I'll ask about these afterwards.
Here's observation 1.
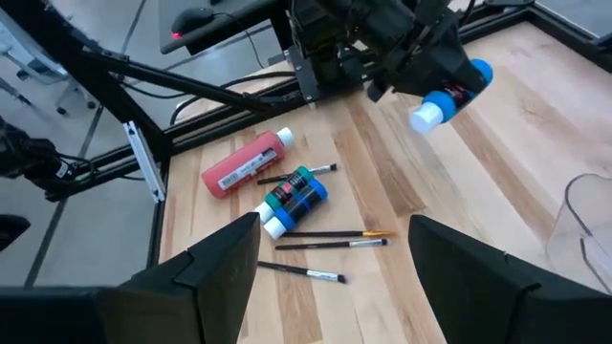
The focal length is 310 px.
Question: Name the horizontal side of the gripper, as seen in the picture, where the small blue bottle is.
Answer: right

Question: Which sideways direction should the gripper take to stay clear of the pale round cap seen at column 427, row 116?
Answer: left

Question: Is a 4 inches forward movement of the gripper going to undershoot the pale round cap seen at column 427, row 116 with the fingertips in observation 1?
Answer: Yes.

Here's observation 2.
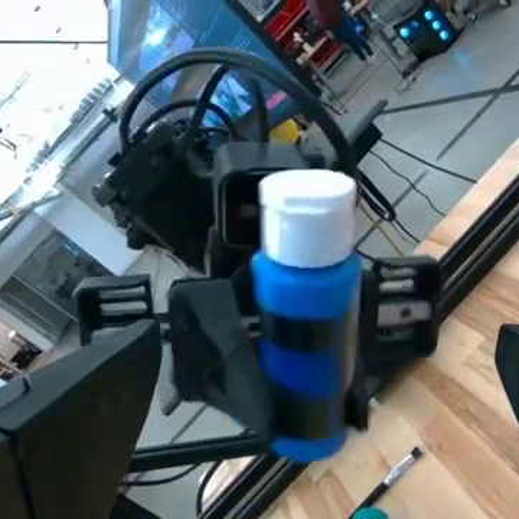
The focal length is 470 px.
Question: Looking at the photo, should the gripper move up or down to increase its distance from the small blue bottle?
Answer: down

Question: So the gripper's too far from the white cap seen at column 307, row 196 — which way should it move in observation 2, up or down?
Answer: up

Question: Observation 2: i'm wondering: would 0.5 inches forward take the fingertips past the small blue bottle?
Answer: No.

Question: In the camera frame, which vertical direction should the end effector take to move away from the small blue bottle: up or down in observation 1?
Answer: down

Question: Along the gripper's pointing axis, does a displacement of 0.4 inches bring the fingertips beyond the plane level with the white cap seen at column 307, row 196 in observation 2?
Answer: No.

